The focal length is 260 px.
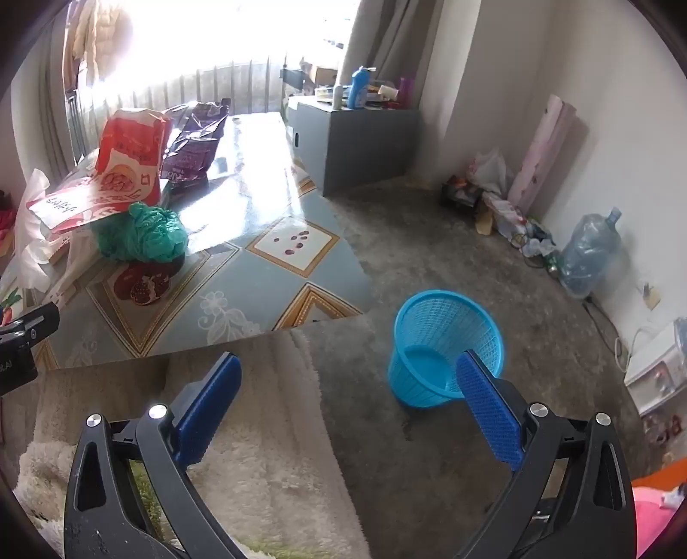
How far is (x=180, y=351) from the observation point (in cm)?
15.5

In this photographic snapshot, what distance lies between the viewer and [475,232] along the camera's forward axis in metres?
1.151

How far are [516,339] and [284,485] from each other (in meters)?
0.890

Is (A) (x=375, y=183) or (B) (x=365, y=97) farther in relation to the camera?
(A) (x=375, y=183)

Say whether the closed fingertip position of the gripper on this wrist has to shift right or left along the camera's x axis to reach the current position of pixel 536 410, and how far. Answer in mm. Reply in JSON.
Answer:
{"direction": "right", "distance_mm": 58}

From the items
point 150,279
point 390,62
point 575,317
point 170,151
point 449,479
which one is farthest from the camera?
point 390,62

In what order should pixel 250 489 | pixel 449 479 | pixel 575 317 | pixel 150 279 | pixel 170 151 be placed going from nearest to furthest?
pixel 250 489 → pixel 150 279 → pixel 170 151 → pixel 449 479 → pixel 575 317

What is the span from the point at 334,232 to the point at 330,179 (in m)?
0.942

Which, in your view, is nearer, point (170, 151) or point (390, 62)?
point (170, 151)

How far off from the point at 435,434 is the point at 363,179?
1.129m

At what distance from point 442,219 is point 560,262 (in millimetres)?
677

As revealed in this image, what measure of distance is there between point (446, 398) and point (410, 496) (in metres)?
0.284

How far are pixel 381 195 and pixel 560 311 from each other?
1.014 m

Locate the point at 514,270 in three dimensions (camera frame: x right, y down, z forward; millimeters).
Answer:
(724, -58, 1020)

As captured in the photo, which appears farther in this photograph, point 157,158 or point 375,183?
point 375,183

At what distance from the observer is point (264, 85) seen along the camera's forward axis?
1700 millimetres

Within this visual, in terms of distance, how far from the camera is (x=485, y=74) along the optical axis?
87.5cm

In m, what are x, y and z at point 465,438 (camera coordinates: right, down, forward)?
(0.295, 0.403, 0.556)

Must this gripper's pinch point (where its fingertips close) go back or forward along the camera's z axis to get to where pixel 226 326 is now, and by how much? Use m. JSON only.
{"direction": "forward", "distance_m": 0.045}

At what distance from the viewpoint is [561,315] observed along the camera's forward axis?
2.916ft

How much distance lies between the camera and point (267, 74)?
64.10 inches

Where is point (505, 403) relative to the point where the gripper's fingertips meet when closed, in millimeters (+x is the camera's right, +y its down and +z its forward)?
(49, 3, -59)

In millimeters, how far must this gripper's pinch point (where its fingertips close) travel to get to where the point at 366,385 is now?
551

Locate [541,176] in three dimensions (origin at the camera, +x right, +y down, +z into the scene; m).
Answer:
(1.028, -0.579, 1.075)

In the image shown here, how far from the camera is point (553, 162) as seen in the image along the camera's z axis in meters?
1.001

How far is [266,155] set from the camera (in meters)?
0.363

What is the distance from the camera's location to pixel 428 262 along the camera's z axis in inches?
37.64
